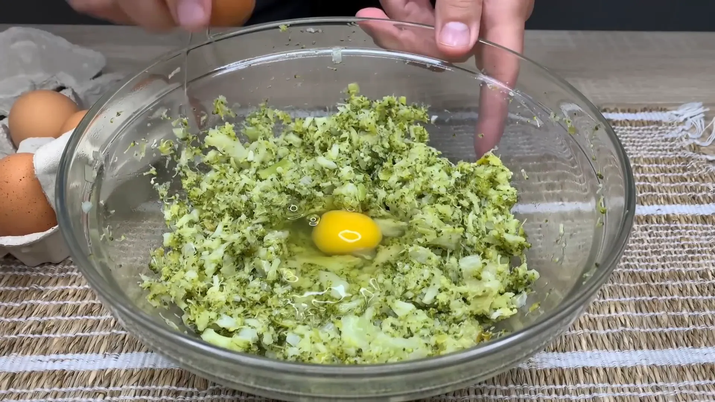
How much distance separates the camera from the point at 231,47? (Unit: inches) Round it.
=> The depth is 18 inches.
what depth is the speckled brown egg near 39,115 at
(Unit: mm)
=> Depth: 499 millimetres.
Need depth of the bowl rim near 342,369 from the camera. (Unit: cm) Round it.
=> About 31 centimetres.
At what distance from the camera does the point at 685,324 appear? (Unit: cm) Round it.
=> The camera is 42 centimetres from the point at 685,324.
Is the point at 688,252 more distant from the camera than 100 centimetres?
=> No.
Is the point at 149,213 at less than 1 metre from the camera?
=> Yes.
